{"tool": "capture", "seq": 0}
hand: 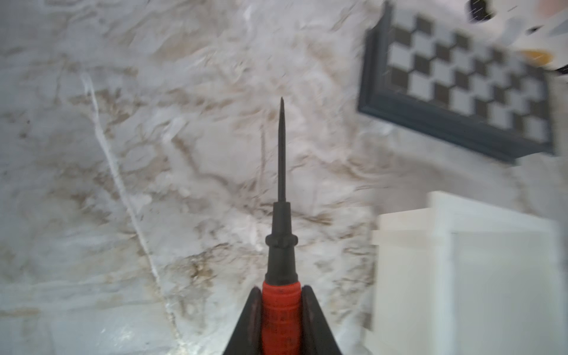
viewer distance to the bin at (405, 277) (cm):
16.8
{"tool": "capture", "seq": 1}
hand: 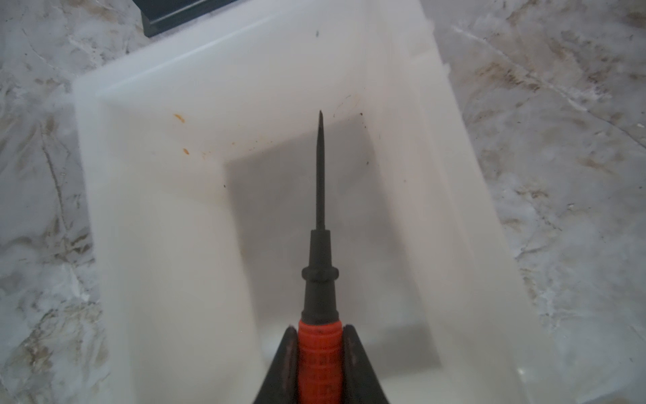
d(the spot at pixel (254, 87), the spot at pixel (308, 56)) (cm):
2.5
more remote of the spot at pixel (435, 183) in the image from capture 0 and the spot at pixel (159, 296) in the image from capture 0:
spot at pixel (435, 183) in the image from capture 0
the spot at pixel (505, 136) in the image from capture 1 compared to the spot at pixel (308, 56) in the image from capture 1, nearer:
spot at pixel (308, 56) in the image from capture 1
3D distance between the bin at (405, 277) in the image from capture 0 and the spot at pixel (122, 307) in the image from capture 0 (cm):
23.7
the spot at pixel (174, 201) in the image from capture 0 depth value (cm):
18.6
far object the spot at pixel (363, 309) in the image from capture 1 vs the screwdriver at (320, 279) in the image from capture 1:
spot at pixel (363, 309) in the image from capture 1
